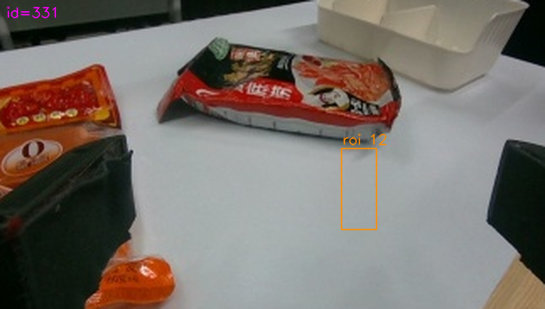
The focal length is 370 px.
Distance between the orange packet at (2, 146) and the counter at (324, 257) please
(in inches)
Around 8.8 inches, point to point.

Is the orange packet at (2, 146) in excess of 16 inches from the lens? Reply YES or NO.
NO

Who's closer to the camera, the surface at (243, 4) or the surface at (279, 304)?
The closer one is the surface at (279, 304).

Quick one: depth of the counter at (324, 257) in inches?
The depth is 8.6 inches.

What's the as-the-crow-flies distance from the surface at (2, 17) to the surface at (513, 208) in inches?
Close to 71.7 inches.

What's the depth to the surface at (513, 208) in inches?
Roughly 3.0 inches from the viewpoint.

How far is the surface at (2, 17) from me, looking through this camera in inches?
Looks like 55.7 inches.

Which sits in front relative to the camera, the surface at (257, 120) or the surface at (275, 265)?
The surface at (275, 265), I think.

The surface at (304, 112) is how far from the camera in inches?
Roughly 11.8 inches.

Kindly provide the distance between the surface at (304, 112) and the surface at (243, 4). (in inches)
Roughly 101.6 inches in a straight line.

